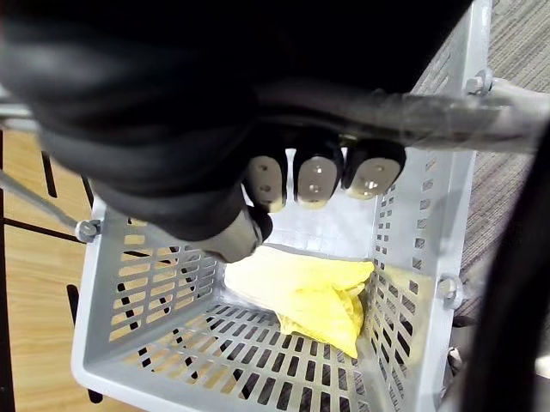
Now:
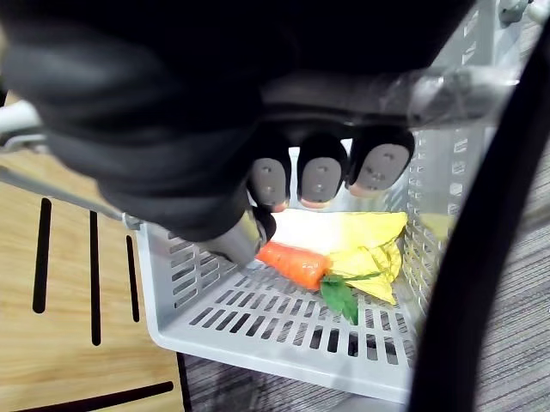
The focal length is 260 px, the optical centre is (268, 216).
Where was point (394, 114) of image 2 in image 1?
on the gripper
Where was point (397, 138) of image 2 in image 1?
on the gripper
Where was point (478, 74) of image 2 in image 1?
moved
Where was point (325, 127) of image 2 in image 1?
on the gripper
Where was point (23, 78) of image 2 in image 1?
on the gripper
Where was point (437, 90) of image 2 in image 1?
moved
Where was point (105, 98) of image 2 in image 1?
on the gripper
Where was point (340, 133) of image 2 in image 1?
on the gripper
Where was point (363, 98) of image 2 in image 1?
on the gripper
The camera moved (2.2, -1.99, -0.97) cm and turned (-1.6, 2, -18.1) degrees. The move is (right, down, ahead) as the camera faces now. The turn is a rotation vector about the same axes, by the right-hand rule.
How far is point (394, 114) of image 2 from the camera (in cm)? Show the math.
In image 1: it moves with the camera, so can't triangulate
Depth by eye: about 7.1 cm
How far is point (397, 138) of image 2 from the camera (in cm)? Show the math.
In image 1: it moves with the camera, so can't triangulate
Depth by eye: about 8.0 cm
